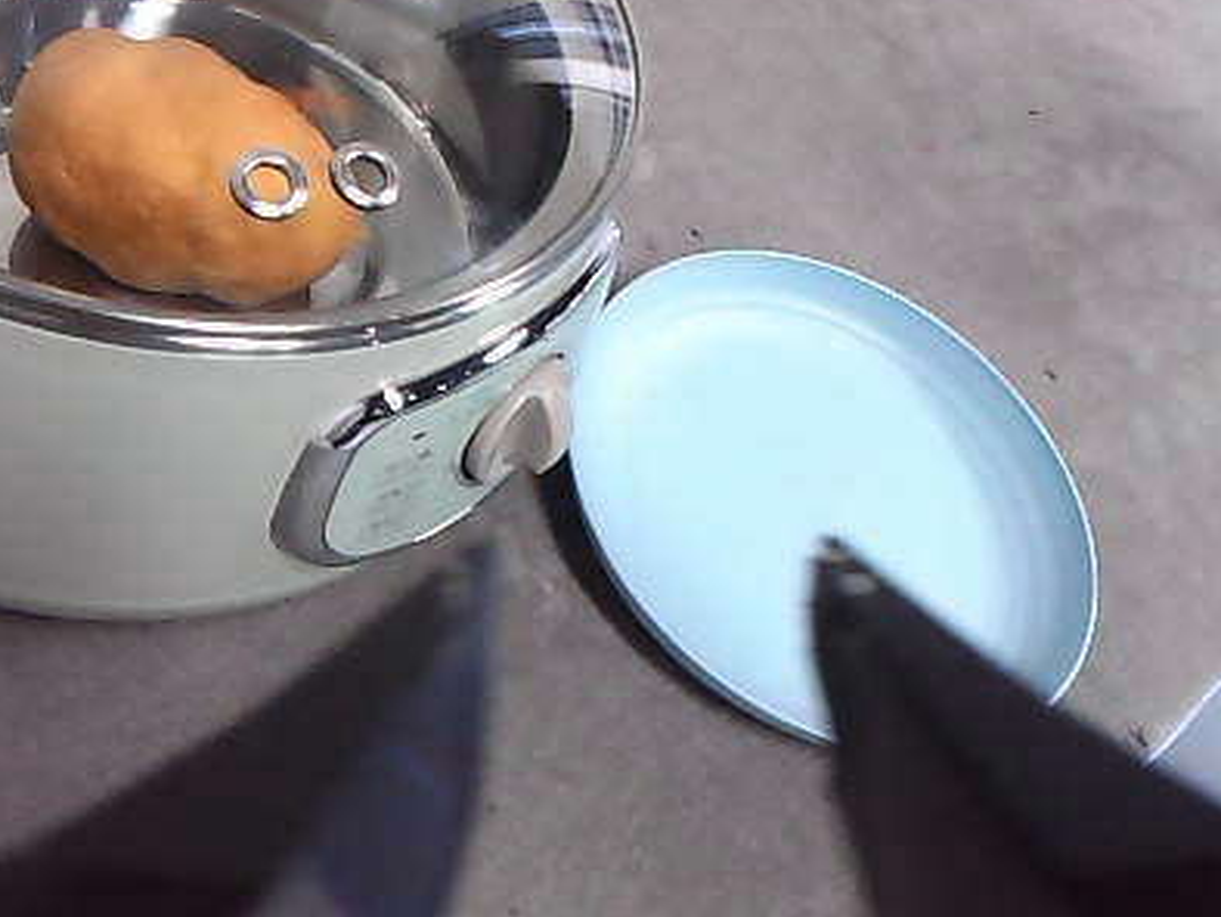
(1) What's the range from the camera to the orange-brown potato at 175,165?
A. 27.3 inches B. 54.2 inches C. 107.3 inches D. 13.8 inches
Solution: D. 13.8 inches
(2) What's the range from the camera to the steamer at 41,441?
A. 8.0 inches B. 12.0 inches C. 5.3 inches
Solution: B. 12.0 inches
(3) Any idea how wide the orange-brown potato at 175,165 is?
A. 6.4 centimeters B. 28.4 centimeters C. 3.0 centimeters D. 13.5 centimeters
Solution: A. 6.4 centimeters
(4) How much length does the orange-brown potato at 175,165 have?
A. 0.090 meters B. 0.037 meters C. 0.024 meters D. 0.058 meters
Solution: A. 0.090 meters
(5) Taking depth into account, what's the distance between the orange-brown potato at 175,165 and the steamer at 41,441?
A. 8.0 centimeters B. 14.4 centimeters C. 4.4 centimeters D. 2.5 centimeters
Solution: A. 8.0 centimeters
